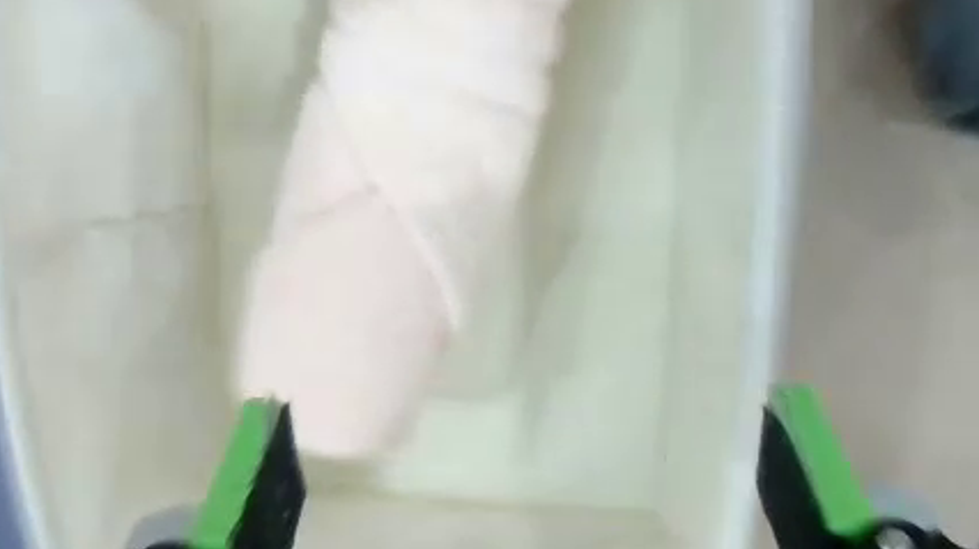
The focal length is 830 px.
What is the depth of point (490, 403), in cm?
34.4
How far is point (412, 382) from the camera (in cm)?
27.9
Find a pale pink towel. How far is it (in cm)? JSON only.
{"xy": [430, 93], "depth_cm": 26.4}
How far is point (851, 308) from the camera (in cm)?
32.6
